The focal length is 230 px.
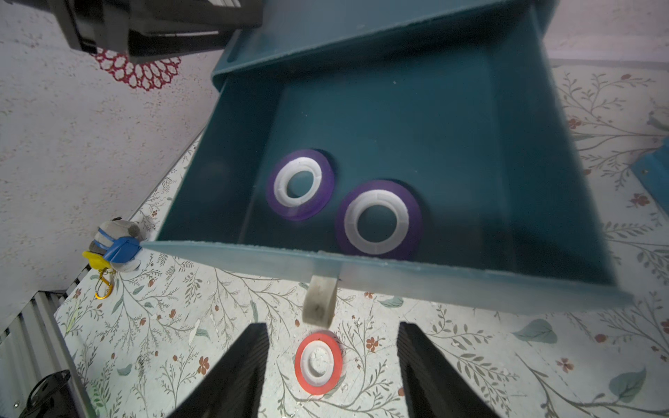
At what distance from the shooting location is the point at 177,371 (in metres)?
0.313

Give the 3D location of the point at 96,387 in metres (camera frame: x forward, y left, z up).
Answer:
(0.339, 0.342, -0.248)

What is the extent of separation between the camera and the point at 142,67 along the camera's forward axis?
0.510m

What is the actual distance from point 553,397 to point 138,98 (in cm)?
79.4

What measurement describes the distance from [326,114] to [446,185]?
0.346 feet

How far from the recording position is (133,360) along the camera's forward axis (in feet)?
1.118

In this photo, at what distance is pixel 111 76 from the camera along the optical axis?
476mm

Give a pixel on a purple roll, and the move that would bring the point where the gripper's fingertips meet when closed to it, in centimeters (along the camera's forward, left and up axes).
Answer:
[297, 166], offset (7.9, 2.6, 7.7)

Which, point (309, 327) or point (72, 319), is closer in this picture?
point (309, 327)

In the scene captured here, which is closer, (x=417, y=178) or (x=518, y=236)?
(x=518, y=236)

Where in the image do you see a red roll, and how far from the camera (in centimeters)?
(318,362), 26.7 centimeters

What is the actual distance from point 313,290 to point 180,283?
36.6 cm

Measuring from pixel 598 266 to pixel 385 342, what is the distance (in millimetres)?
225

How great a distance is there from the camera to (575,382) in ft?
0.652

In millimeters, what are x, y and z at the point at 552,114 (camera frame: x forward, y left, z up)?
(89, -84, 32)

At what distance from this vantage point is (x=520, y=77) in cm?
11.3

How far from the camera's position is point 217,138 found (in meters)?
0.163

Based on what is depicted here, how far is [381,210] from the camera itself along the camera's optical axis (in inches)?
5.95

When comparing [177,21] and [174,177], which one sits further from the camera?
[174,177]
